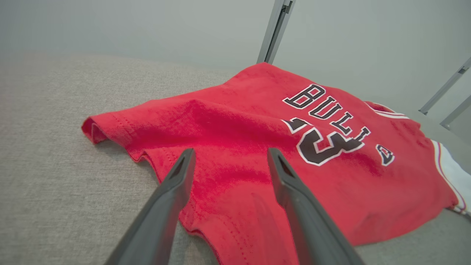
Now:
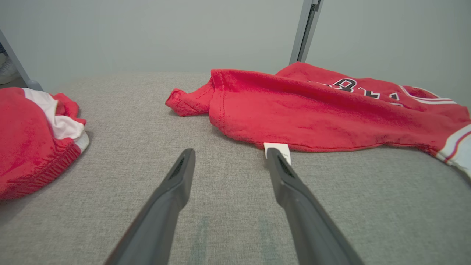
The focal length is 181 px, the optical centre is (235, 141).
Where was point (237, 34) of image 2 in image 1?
[203, 24]
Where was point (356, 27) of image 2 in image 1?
[322, 36]
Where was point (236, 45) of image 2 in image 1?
[202, 35]
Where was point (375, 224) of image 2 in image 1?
out of view
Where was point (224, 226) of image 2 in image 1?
out of view
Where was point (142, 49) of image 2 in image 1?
[86, 25]
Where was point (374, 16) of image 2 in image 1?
[340, 27]
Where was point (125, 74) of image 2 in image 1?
[52, 53]
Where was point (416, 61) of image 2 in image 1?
[372, 76]
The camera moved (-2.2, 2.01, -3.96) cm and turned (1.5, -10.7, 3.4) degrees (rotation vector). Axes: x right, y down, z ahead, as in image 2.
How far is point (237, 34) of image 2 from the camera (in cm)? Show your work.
Match in image 1: (203, 24)
Lens distortion: small
With the camera's turn undone = (203, 24) rotated by (-1.5, 10.7, -3.4) degrees = (231, 34)
Disparity in x = 231 − 237 = -6 px, too small to triangulate
Estimated depth ≈ 60.1 cm
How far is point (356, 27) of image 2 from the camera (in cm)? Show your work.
Match in image 1: (322, 36)
Lens distortion: small
With the camera's turn undone = (322, 36) rotated by (-1.5, 10.7, -3.4) degrees = (359, 24)
Disparity in x = 359 − 356 = 3 px, too small to triangulate
Estimated depth ≈ 62.6 cm
